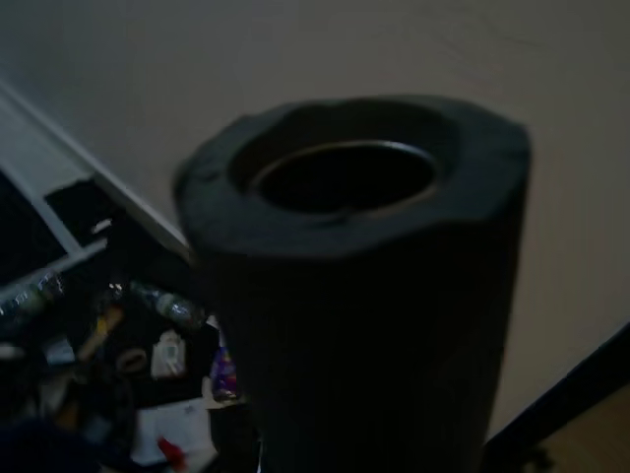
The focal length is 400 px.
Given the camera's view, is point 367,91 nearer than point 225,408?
Yes

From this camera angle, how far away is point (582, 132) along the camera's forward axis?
0.282m

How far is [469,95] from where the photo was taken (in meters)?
0.322

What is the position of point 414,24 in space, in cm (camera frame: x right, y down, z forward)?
(8.0, -16.6, 32.2)

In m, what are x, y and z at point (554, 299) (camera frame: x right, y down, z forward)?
(0.219, 0.063, 0.366)

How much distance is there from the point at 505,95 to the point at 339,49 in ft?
0.530

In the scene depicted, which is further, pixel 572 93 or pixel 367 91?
pixel 367 91

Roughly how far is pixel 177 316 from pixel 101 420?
0.225m

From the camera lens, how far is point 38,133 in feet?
4.421

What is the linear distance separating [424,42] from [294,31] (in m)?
0.147

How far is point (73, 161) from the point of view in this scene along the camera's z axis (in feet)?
4.041

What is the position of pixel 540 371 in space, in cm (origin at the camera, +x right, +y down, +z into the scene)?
(23.8, 14.9, 42.2)

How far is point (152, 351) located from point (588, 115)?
819 millimetres

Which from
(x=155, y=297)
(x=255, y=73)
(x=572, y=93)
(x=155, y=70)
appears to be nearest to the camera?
(x=572, y=93)

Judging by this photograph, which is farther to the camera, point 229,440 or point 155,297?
point 155,297

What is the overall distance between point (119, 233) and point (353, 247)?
1073 millimetres

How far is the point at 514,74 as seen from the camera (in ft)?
0.958

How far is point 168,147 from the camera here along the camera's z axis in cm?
75.2

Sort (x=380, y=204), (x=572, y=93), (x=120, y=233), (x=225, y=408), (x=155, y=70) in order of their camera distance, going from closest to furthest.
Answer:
(x=380, y=204) → (x=572, y=93) → (x=155, y=70) → (x=225, y=408) → (x=120, y=233)

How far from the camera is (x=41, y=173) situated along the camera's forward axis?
1.199m

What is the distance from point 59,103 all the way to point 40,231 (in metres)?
0.350

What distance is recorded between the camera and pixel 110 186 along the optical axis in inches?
43.39

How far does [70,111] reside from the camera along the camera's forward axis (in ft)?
3.455
